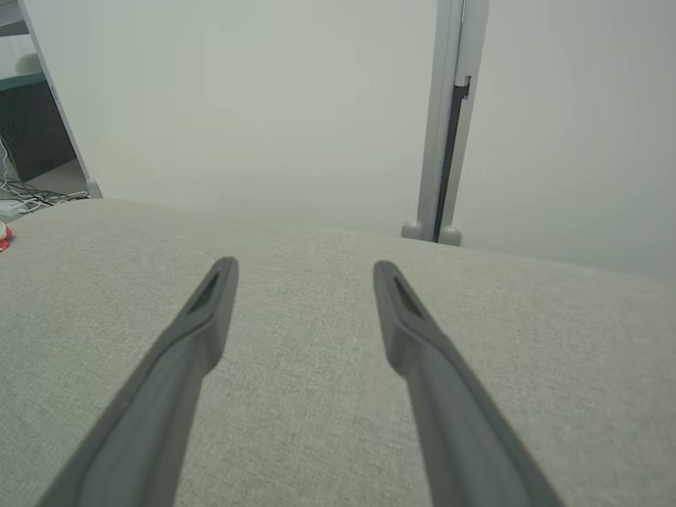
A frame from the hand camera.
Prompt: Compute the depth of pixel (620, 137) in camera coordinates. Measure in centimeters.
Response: 50.2 centimeters

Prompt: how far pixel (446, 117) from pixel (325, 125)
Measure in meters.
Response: 0.213 meters

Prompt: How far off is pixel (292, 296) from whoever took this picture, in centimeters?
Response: 30.3 centimeters

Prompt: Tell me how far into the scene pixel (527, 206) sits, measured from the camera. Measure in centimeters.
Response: 59.6 centimeters

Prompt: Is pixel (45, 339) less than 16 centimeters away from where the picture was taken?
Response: no

